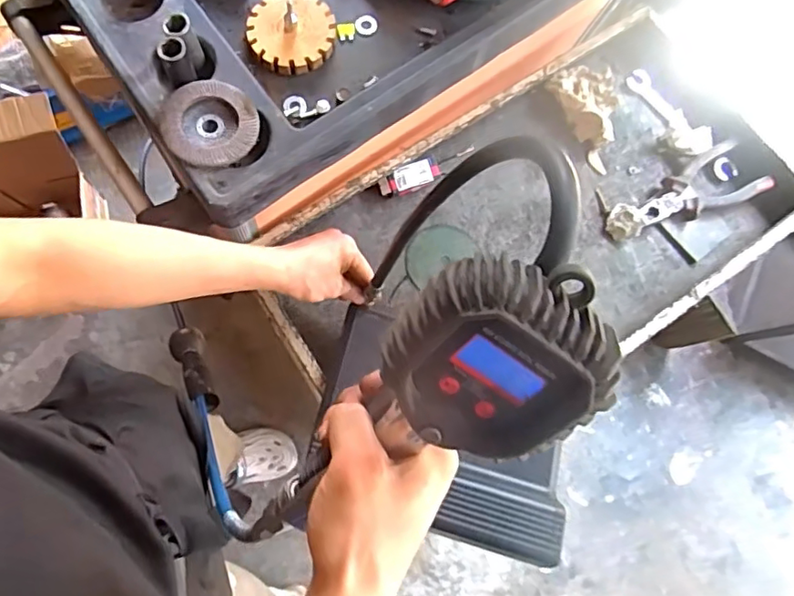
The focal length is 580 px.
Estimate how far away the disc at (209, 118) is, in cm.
55.5
